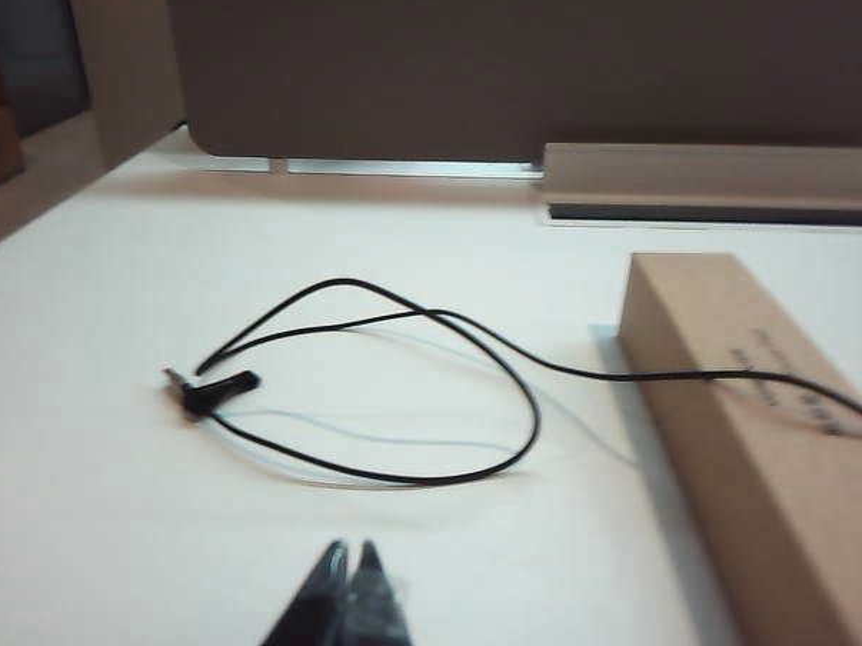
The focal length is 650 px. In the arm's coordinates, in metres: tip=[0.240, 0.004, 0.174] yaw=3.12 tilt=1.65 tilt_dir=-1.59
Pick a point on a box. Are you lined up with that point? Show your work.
Box: at (762, 418)
Going straight down, the gripper lands: below the image
Gap right in the image: about 0.154 m
Gap up in the image: about 0.164 m
Image right, in the arm's axes = (cos(yaw), sin(yaw)) = (cos(3.12), sin(3.12)) = (-1.000, 0.022)
Image up, in the arm's axes = (-sin(yaw), cos(yaw)) = (-0.022, -1.000)
Move = gap right * image right + gap up * image up = 0.154 * (-1.000, 0.022) + 0.164 * (-0.022, -1.000) = (-0.158, -0.161) m
Target = tip + move = (0.240, 0.004) + (-0.158, -0.161) = (0.082, -0.157) m
Distance to move = sqrt((-0.158)^2 + (-0.161)^2) = 0.226 m
Lined up (within 0.02 m)? 0.226 >= 0.02, so no
